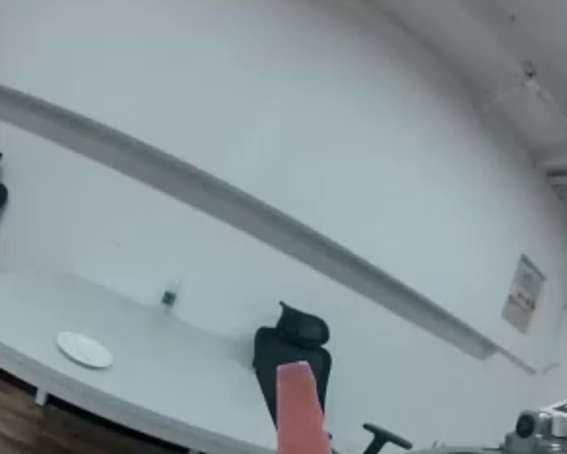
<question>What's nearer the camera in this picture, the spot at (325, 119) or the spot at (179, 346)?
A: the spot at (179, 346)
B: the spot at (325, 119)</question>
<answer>A</answer>
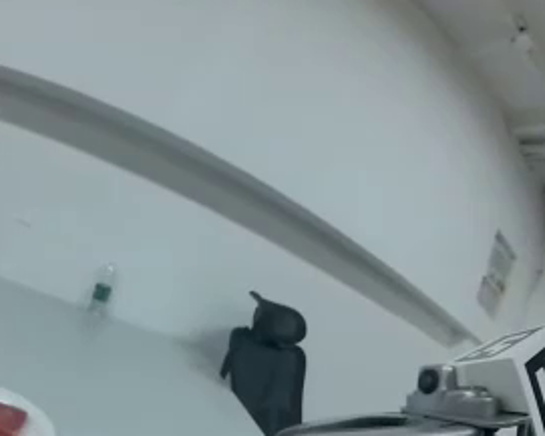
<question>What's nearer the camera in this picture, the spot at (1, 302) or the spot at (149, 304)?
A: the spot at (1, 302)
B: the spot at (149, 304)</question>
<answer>A</answer>
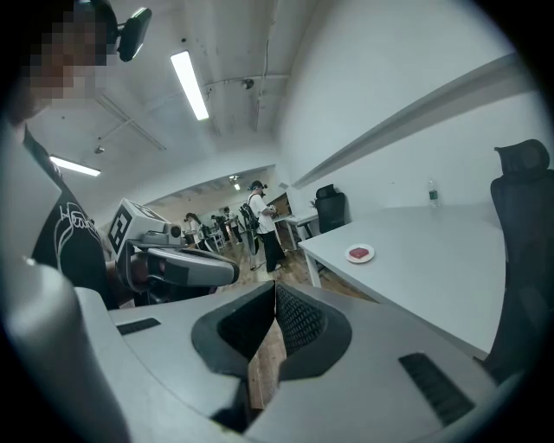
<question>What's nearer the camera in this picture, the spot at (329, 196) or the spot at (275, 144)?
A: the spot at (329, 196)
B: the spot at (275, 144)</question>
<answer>A</answer>
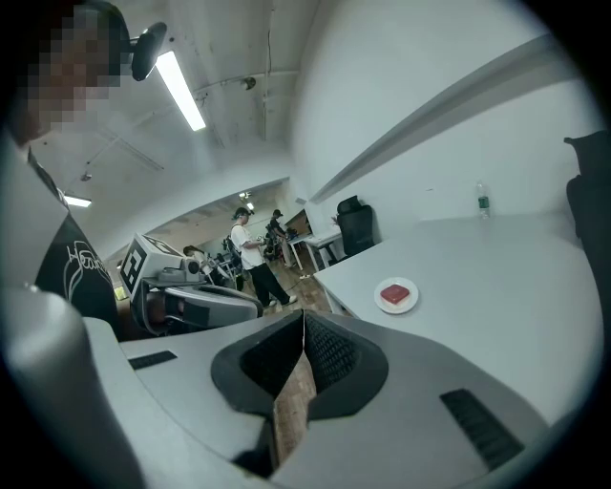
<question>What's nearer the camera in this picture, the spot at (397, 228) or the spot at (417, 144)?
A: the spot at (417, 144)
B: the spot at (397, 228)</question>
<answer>A</answer>
